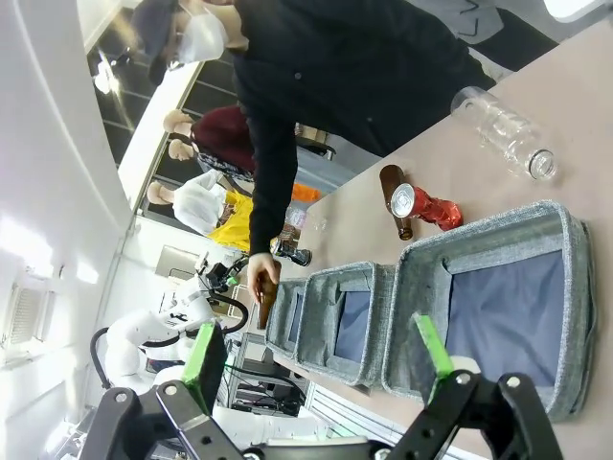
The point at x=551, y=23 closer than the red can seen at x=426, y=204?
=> no
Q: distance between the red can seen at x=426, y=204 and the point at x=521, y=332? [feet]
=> 0.7 ft
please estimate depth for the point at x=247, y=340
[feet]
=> 8.0 ft
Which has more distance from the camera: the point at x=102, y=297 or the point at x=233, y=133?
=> the point at x=102, y=297
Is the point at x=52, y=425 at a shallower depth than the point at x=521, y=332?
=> no
